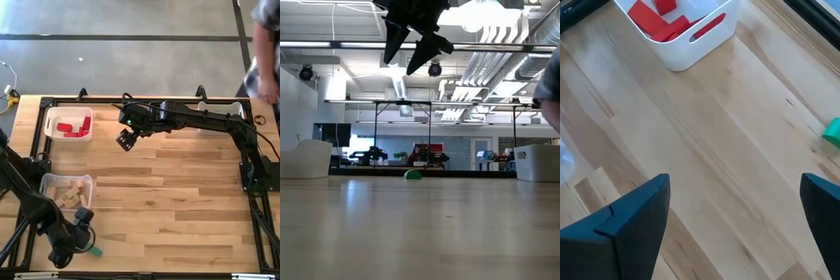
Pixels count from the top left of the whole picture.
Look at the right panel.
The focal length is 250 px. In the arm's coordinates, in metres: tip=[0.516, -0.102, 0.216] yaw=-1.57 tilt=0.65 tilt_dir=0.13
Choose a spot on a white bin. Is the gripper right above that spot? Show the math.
White bin: pixel (709, 31)
Where the gripper would land: (741, 203)
Gap right in the picture ≈ -0.034 m
Gap up in the picture ≈ 0.214 m
Picture right, in the arm's axes = (cos(yaw), sin(yaw)) = (cos(-1.57), sin(-1.57)) = (0.001, -1.000)
Picture up, in the arm's axes = (-sin(yaw), cos(yaw)) = (1.000, 0.001)
Move = gap right × picture right + gap up × picture up = -0.034 × (0.001, -1.000) + 0.214 × (1.000, 0.001) = (0.214, 0.034) m
Target = tip + move = (0.516, -0.102) + (0.214, 0.034) = (0.730, -0.068) m
Length of the move = √(0.214² + 0.034²) = 0.217 m
Lined up (within 0.02 m)? 0.217 ≥ 0.02, so no
